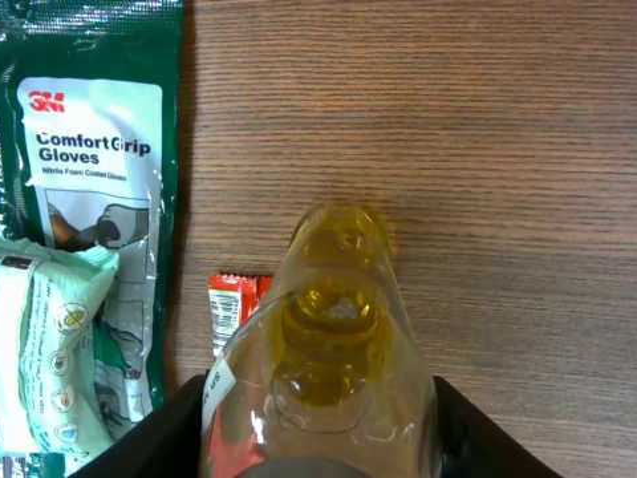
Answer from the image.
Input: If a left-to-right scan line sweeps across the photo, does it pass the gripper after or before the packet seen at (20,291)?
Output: after
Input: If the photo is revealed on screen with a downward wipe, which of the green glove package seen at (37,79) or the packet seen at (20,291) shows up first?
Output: the green glove package
